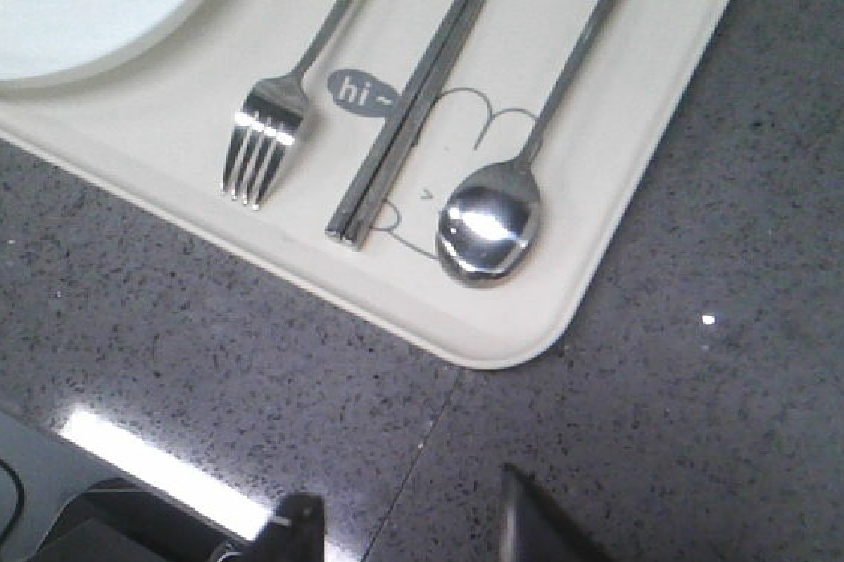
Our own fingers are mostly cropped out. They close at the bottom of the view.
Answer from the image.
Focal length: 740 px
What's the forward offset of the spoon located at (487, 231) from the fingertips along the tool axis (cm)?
17.6 centimetres

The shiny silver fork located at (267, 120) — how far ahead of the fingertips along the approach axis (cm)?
19.8 centimetres

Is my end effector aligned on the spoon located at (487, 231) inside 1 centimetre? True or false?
false

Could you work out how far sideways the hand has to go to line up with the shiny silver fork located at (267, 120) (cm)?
5.6 centimetres to the left

